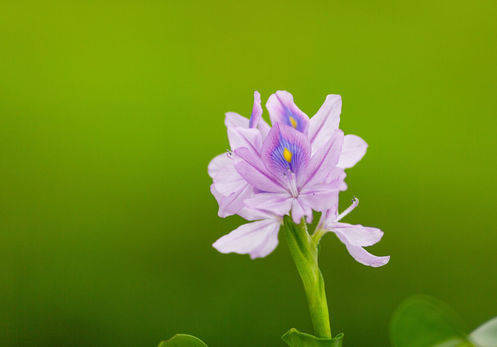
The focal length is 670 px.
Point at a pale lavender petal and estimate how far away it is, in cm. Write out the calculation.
Location: (250, 239)
Edges: (213, 247), (277, 233)
Apparent span = √((277 − 213)² + (247 − 233)²) = 66 px
Actual span ≈ 2.9 cm
Distance = focal length × actual span / apparent span = 670 × 2.9 / 66 = 29.4 cm
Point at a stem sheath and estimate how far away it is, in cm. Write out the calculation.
Location: (309, 274)
Edges: (288, 216), (327, 337)
Apparent span = √((327 − 288)² + (337 − 216)²) = 127 px
Actual span ≈ 5.3 cm
Distance = focal length × actual span / apparent span = 670 × 5.3 / 127 = 28.0 cm
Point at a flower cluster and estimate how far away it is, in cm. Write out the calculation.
Location: (287, 175)
Edges: (234, 113), (369, 265)
Apparent span = √((369 − 234)² + (265 − 113)²) = 203 px
Actual span ≈ 9.1 cm
Distance = focal length × actual span / apparent span = 670 × 9.1 / 203 = 30.0 cm
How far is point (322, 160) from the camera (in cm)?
29.3
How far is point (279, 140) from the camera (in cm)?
30.2
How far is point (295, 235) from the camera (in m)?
0.28
